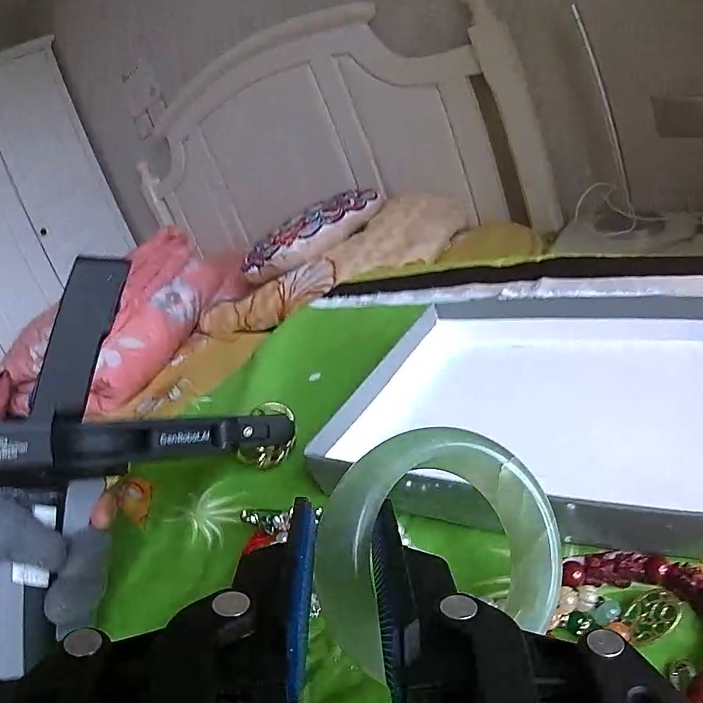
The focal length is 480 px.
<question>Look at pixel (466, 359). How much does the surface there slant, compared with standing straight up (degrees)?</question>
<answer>87 deg.</answer>
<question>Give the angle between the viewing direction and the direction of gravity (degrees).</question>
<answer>65 deg.</answer>
